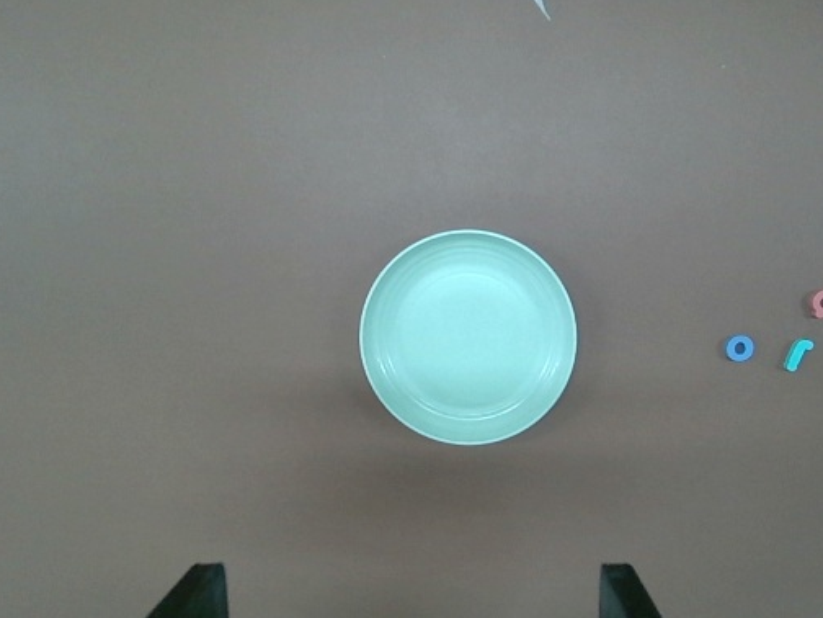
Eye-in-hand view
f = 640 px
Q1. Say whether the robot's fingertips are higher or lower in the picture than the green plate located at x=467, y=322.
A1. Lower

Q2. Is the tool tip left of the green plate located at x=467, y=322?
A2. Yes

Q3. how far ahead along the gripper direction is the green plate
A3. 43.4 cm

